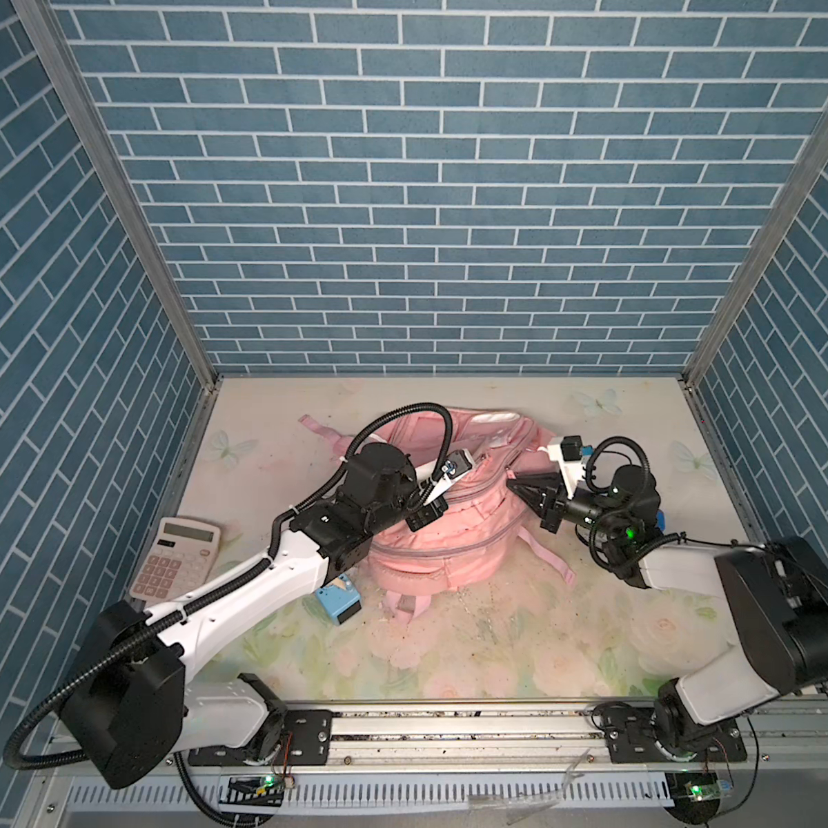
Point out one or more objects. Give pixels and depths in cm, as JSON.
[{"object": "white pink calculator", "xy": [180, 555], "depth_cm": 91.8}, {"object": "blue pencil sharpener with crank", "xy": [341, 599], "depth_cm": 82.6}]
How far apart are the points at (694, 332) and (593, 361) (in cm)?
23.2
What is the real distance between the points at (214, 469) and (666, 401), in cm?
103.9
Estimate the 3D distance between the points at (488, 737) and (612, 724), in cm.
18.6
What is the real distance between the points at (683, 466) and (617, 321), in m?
0.35
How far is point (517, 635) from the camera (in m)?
0.85
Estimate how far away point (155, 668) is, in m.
0.41
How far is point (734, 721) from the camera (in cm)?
76.4
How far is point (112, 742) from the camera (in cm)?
40.9
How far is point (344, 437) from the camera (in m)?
1.09
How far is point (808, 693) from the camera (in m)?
0.80
